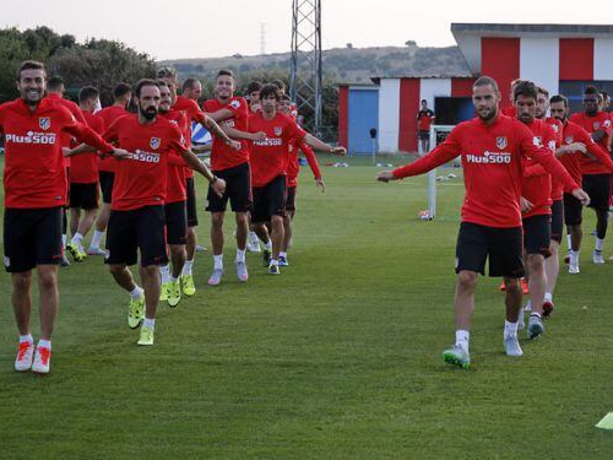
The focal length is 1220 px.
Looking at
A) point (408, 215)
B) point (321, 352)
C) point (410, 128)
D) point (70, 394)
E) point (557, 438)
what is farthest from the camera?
point (410, 128)

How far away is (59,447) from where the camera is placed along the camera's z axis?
6.70 meters

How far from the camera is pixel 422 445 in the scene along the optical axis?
6680 mm

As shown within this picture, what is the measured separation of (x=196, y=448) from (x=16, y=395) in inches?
73.3

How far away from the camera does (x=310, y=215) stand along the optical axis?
78.2ft

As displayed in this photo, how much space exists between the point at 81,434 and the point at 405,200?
72.4 ft

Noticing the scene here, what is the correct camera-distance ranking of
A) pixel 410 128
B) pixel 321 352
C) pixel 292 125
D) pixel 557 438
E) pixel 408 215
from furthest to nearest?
pixel 410 128, pixel 408 215, pixel 292 125, pixel 321 352, pixel 557 438

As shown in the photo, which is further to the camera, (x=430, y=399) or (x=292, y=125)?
(x=292, y=125)

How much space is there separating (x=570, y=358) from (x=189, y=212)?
574 centimetres

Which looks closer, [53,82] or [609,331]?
[609,331]

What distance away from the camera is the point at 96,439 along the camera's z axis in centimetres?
686

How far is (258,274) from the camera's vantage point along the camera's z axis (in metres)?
14.7

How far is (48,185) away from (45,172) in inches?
3.9

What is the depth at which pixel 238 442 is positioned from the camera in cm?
679

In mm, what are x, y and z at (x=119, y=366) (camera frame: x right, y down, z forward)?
(-1364, 994, 9008)

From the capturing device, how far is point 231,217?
75.7 ft

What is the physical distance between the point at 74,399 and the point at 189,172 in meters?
5.89

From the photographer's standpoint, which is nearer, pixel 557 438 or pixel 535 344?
pixel 557 438

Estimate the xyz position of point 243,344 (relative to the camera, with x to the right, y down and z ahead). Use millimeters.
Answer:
(-507, 917, 9873)

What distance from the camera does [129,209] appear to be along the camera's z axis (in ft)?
32.9

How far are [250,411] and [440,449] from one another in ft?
4.63

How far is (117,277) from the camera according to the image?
1021 centimetres

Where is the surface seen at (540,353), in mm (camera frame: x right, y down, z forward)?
(1819, 965, 9453)
